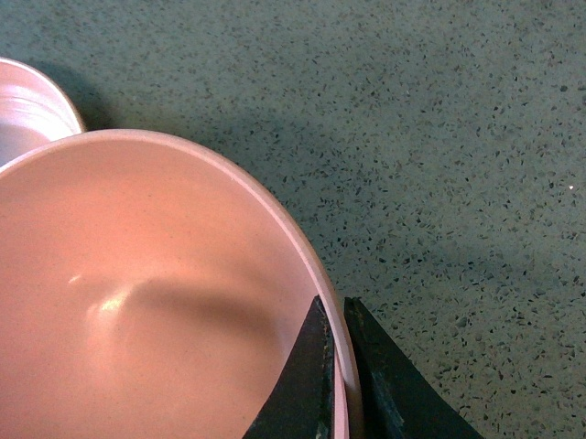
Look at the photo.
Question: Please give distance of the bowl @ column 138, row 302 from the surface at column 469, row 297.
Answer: 13.5 cm.

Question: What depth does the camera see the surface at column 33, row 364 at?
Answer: 12.9 cm.

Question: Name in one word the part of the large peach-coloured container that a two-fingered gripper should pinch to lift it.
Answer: Rim

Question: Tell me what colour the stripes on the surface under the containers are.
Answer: The surface isn't striped; it's grey-green with dark speckles.

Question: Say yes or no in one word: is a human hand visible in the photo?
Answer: No

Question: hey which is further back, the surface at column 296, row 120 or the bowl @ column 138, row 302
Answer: The surface at column 296, row 120.

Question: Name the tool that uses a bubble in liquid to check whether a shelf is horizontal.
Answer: A spirit level

